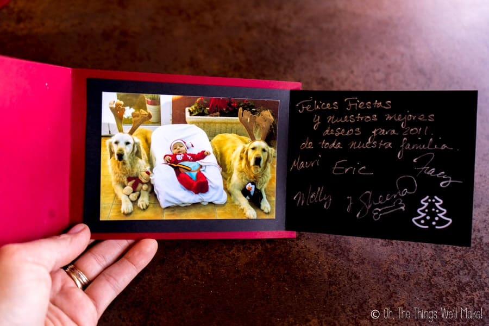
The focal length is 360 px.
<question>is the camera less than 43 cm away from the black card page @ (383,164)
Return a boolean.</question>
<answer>True</answer>
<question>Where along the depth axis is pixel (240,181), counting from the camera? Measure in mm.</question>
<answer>317 mm.</answer>
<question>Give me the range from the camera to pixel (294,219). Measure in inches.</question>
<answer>12.5 in.</answer>
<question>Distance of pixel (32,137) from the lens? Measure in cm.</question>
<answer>27.8 cm.</answer>
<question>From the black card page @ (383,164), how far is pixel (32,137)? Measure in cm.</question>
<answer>28.5 cm.</answer>
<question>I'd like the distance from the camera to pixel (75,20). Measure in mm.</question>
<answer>313 mm.</answer>
